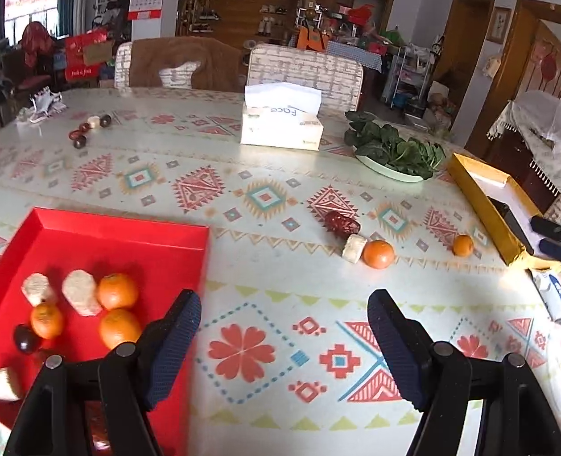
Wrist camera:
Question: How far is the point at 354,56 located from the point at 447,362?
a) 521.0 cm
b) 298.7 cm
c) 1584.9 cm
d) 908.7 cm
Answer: b

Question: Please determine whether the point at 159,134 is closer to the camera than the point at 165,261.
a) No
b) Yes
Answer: a

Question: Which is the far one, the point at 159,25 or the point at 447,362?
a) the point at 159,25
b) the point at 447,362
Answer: a

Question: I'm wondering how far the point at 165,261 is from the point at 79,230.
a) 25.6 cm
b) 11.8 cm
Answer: b

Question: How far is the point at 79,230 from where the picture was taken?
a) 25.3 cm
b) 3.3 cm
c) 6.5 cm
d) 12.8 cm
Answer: a

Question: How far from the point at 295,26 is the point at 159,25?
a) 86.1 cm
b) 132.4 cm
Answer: b

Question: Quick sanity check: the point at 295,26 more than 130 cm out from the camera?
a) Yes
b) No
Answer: a

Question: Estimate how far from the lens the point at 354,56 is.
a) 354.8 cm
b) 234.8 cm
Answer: b

